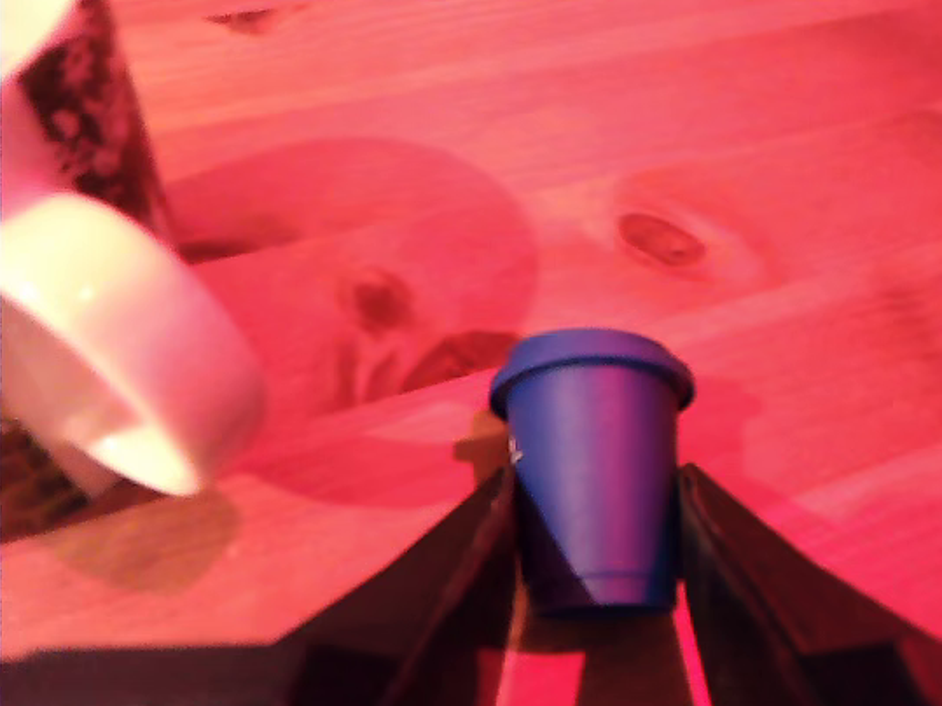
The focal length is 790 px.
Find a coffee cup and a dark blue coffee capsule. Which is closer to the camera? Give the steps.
Coffee cup: at (86, 102), depth: about 9.9 cm
Dark blue coffee capsule: at (595, 469), depth: about 12.2 cm
Compare the depths: 9.9 < 12.2
Closer: coffee cup
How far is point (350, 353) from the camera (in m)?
0.162
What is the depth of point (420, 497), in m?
0.145
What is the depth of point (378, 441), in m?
0.151
